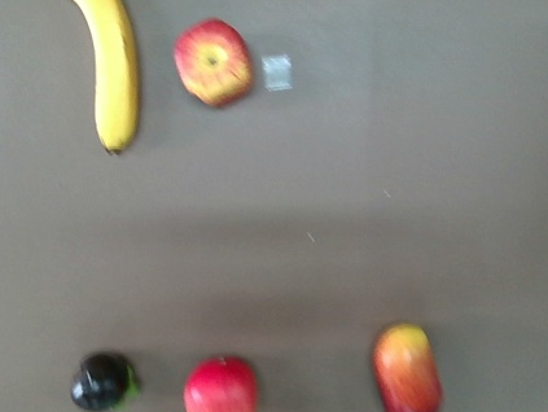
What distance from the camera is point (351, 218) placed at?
0.518 meters

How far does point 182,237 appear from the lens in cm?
52.6

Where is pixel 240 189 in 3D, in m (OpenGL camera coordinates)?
(-0.034, 0.016, -0.516)

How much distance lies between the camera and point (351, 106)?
0.500 m

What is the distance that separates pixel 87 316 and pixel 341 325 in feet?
0.915

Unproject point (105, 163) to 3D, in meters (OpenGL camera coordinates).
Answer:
(-0.172, 0.042, -0.516)

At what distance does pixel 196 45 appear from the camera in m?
0.439

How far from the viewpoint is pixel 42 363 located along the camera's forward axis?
55.5cm

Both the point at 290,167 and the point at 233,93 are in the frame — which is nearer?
the point at 233,93

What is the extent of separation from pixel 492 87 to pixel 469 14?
0.233 feet

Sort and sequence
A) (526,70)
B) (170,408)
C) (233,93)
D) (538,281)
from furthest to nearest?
(170,408) > (538,281) > (526,70) > (233,93)

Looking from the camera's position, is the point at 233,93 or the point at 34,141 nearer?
the point at 233,93

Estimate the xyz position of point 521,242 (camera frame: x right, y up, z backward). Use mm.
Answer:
(256, -38, -516)

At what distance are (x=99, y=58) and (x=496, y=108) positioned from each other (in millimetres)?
380

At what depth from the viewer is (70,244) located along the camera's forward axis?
53.1 centimetres

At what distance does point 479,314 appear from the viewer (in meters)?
0.530

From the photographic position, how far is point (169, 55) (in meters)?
0.498

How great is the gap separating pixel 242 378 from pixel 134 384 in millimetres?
131

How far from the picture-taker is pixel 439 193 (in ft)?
1.675

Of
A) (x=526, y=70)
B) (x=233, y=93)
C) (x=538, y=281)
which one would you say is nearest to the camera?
(x=233, y=93)

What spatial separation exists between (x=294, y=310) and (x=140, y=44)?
0.310 metres

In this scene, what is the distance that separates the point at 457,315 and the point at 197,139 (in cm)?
33.1

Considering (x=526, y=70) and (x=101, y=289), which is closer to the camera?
(x=526, y=70)
